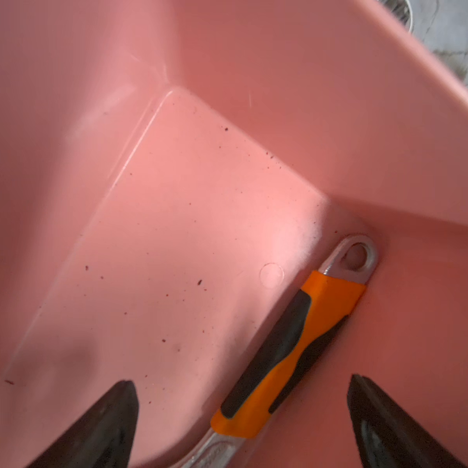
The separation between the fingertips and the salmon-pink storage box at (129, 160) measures 0.11m.
